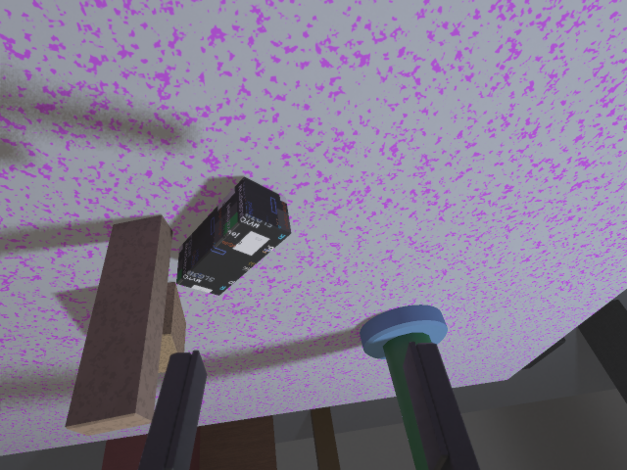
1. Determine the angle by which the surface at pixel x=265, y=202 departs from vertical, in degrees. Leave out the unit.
0
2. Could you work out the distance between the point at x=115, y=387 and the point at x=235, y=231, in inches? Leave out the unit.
4
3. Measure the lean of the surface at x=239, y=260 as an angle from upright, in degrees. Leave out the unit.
90
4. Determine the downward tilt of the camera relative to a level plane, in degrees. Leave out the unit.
39
